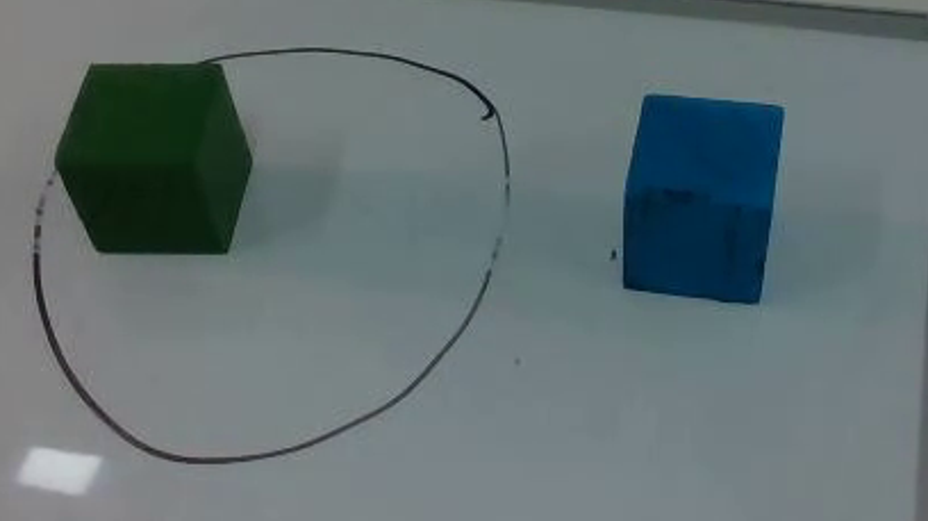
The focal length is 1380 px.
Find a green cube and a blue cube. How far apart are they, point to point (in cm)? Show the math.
Green cube: at (151, 162), depth ~ 46.7 cm
Blue cube: at (708, 153), depth ~ 45.3 cm
Offset across the image ~ 18.6 cm
Depth offset = 46.7 - 45.3 = 1.4 cm
Total distance = sqrt(offset across the image**2 + depth offset**2) = sqrt(18.6**2 + 1.4**2) = 18.7 cm
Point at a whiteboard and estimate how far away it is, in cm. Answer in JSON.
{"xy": [701, 483], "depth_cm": 43.2}
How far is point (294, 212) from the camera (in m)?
0.518
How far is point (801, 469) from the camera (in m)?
0.433
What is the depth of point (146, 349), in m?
0.479
